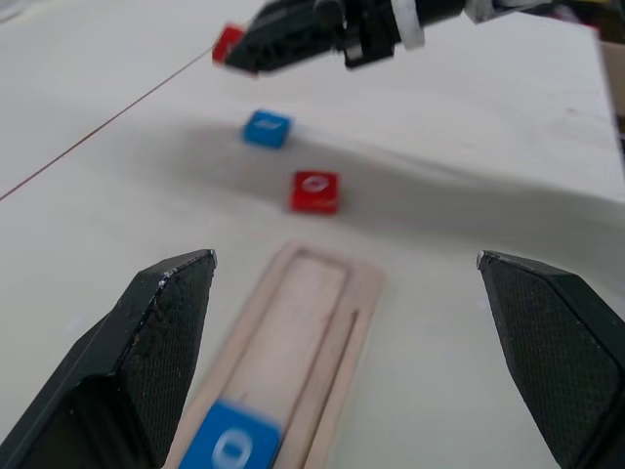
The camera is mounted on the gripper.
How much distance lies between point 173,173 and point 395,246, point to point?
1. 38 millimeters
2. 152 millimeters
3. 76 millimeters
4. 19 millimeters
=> 2
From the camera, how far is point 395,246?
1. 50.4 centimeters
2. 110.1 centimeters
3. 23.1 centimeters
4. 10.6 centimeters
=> 3
